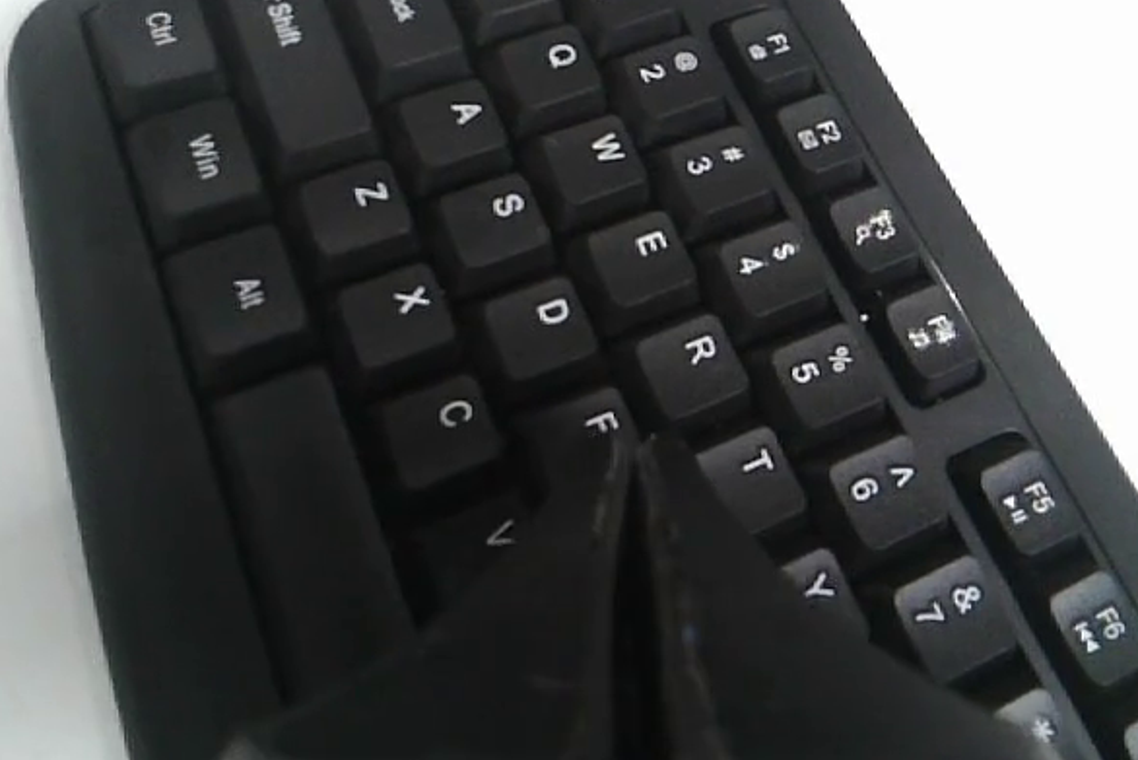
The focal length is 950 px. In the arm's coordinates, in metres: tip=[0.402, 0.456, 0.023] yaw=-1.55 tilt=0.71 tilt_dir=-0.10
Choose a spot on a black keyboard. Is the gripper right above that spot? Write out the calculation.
Black keyboard: at (418, 197)
Going straight down, the gripper lands at: (617, 566)
Offset right in the picture: about -0.032 m
Offset up in the picture: about 0.056 m
Picture right, in the arm's axes = (cos(yaw), sin(yaw)) = (cos(-1.55), sin(-1.55)) = (0.021, -1.000)
Picture up, in the arm's axes = (-sin(yaw), cos(yaw)) = (1.000, 0.021)
Move = offset right * picture right + offset up * picture up = -0.032 * (0.021, -1.000) + 0.056 * (1.000, 0.021) = (0.055, 0.033) m
Target = tip + move = (0.402, 0.456) + (0.055, 0.033) = (0.457, 0.489) m
Length of the move = sqrt(0.055^2 + 0.033^2) = 0.064 m
Lined up (within 0.02 m)? 0.064 >= 0.02, so no
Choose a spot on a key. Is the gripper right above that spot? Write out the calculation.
Key: at (189, 154)
Going straight down, the gripper lands at: (617, 566)
Offset right in the picture: about -0.066 m
Offset up in the picture: about 0.059 m
Picture right, in the arm's axes = (cos(yaw), sin(yaw)) = (cos(-1.55), sin(-1.55)) = (0.021, -1.000)
Picture up, in the arm's axes = (-sin(yaw), cos(yaw)) = (1.000, 0.021)
Move = offset right * picture right + offset up * picture up = -0.066 * (0.021, -1.000) + 0.059 * (1.000, 0.021) = (0.058, 0.067) m
Target = tip + move = (0.402, 0.456) + (0.058, 0.067) = (0.460, 0.523) m
Length of the move = sqrt(0.058^2 + 0.067^2) = 0.089 m
Lined up (within 0.02 m)? 0.089 >= 0.02, so no
